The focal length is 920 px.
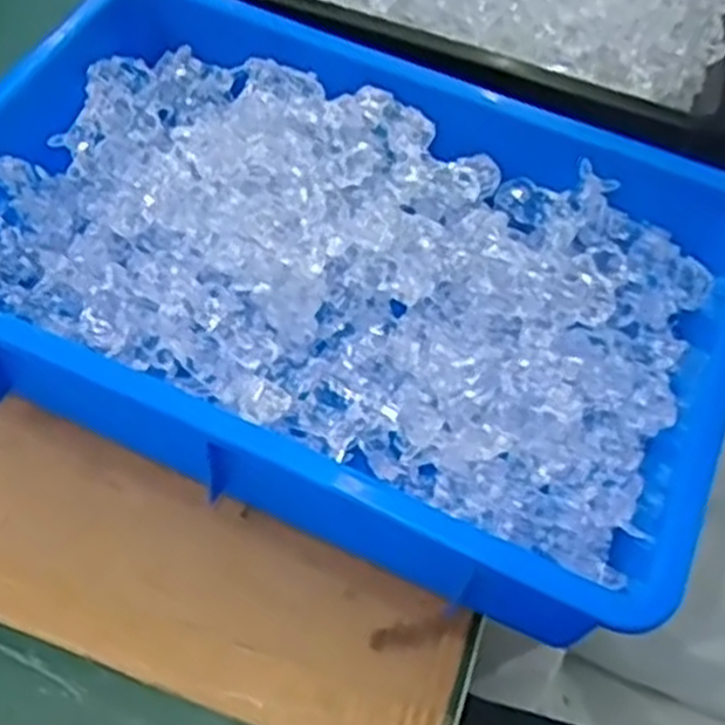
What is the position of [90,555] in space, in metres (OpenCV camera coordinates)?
(-0.136, 0.097, 0.453)

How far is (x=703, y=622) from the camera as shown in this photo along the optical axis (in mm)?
1024

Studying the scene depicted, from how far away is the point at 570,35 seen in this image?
1.902 feet

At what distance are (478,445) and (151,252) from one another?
0.202m

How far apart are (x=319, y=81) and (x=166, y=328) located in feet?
0.609

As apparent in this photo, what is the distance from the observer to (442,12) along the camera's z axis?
0.586 m

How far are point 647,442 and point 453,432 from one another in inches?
3.86

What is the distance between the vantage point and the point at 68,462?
47.5cm

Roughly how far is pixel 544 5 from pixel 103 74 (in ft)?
0.897

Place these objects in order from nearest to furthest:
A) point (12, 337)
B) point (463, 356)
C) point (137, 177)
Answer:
point (12, 337), point (463, 356), point (137, 177)

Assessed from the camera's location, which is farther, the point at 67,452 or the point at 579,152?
the point at 579,152

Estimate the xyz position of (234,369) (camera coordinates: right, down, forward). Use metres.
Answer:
(-0.066, 0.004, 0.472)

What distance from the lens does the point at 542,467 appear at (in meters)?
0.443

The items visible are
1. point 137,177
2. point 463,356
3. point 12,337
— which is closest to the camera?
point 12,337

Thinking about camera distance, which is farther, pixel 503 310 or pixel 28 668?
pixel 503 310

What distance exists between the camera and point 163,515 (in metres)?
0.466

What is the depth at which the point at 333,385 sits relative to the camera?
0.476 metres

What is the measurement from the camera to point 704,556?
1026 mm

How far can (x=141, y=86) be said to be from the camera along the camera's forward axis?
57.0 cm

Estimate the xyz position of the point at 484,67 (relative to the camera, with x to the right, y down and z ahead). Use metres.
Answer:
(0.071, -0.174, 0.552)

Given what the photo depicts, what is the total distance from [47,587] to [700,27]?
51.0cm

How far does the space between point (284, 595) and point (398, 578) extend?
0.058 meters
